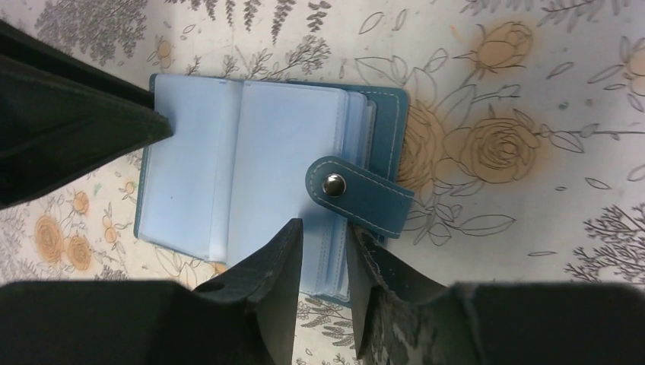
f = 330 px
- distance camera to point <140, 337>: 0.03 meters
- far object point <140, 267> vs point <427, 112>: point <140, 267>
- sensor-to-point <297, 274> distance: 0.12 meters
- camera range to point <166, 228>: 0.18 meters
